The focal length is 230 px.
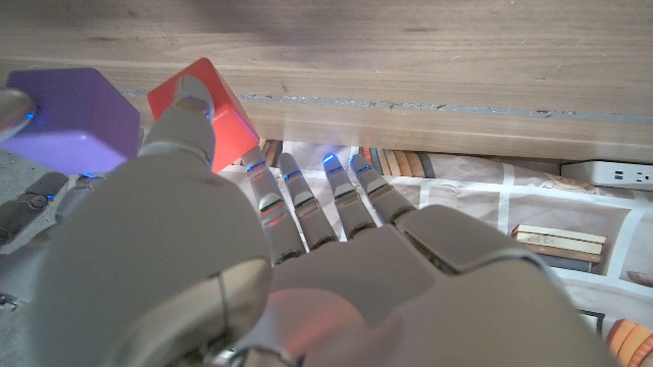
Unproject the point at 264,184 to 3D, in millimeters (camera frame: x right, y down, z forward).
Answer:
(-34, -3, 135)

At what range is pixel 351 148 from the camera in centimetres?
55.7

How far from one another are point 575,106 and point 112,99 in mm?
409

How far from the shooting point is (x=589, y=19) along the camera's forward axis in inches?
5.45

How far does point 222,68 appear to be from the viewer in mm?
248

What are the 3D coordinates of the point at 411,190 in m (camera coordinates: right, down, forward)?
(0.201, 0.003, 0.510)

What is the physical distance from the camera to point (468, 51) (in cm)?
17.8

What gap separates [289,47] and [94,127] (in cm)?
14.6

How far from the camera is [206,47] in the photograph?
0.212 m

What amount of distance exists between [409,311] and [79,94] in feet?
0.585

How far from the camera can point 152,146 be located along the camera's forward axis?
0.073m

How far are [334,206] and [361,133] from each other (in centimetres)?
19.0

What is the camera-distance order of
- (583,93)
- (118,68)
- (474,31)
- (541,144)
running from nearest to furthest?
1. (474,31)
2. (583,93)
3. (118,68)
4. (541,144)

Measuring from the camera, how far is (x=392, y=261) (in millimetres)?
65

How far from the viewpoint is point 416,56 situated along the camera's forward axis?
19.0 cm

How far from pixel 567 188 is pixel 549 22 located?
452mm

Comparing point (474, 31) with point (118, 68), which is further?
point (118, 68)

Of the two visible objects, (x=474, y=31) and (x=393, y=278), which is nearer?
(x=393, y=278)

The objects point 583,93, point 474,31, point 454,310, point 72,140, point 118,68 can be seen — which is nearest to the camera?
point 454,310

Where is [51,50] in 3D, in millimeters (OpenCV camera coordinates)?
(-296, -139, 251)

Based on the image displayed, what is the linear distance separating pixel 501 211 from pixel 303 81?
47.6cm

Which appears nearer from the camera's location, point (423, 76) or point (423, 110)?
point (423, 76)

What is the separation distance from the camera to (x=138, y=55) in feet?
0.792
